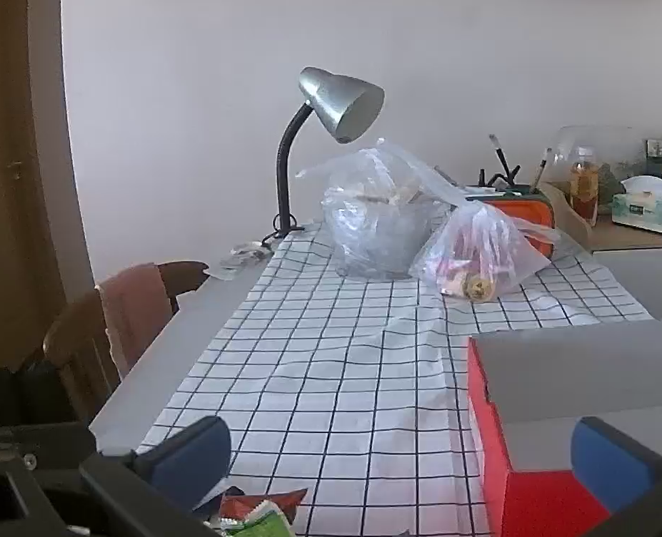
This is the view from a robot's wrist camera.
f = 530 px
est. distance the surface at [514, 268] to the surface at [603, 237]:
37.5 centimetres
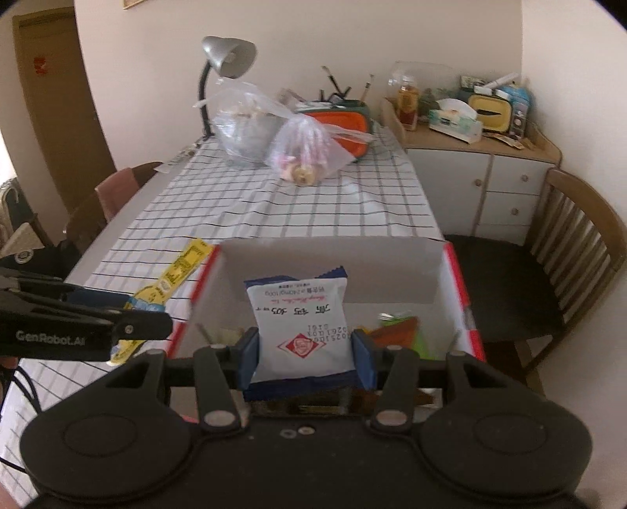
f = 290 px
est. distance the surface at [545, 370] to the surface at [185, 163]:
151.6 centimetres
